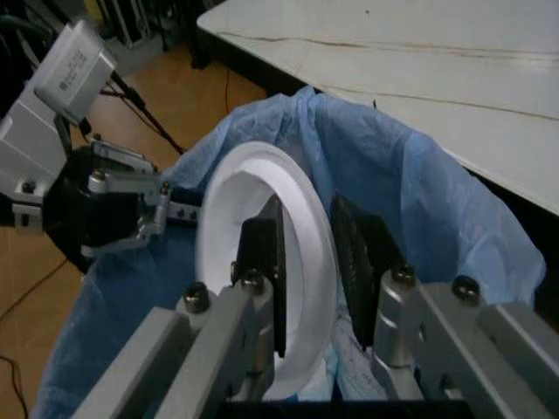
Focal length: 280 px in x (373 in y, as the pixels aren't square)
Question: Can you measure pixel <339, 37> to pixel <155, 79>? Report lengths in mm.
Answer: 2249 mm

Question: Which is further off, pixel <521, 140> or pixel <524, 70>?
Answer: Pixel <524, 70>

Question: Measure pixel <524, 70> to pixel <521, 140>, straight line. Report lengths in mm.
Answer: 80 mm

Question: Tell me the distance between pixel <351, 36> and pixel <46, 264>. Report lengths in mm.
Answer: 1643 mm

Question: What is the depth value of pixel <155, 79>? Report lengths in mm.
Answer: 2239 mm

